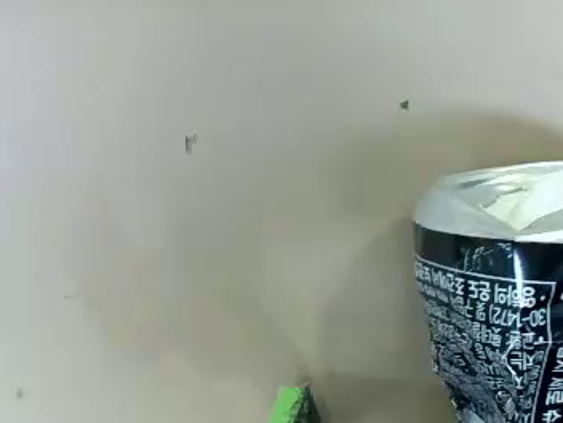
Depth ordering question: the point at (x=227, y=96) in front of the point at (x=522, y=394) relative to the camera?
Nope.

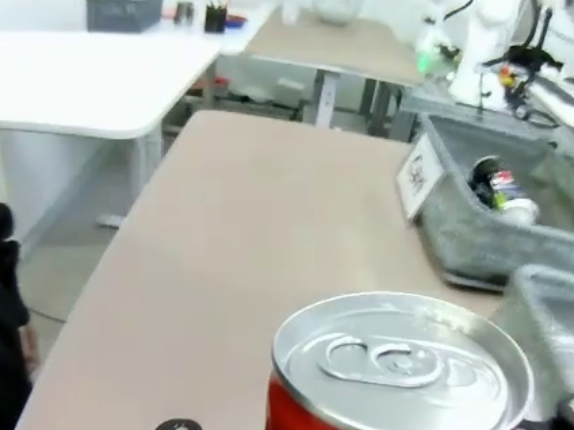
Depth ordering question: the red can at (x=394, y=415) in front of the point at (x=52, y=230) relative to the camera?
Yep.

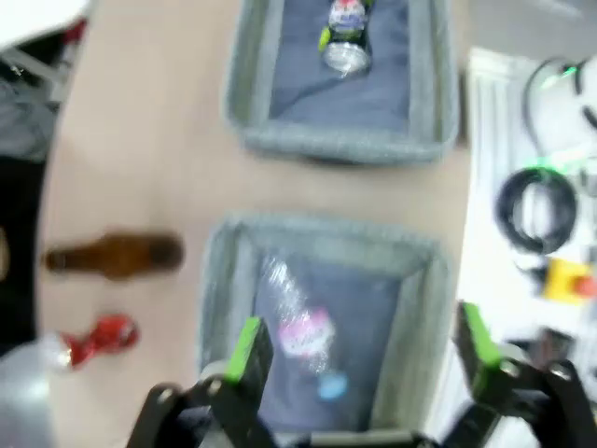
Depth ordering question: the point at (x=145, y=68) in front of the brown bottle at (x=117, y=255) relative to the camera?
Nope.

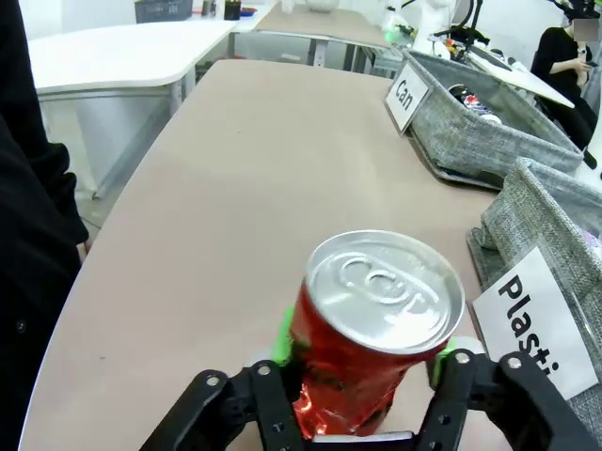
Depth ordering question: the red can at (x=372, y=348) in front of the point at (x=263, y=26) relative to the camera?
Yep.

